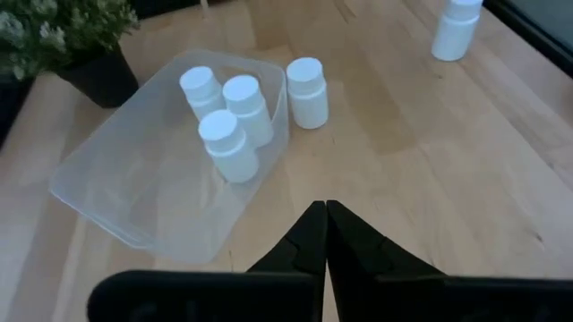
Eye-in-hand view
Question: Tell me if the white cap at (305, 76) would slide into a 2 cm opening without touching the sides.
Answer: no

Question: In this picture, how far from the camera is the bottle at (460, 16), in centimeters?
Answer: around 31.4 cm

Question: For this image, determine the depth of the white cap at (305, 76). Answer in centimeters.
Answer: around 28.1 cm

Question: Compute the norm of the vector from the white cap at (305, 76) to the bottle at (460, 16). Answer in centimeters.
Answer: around 19.1 cm

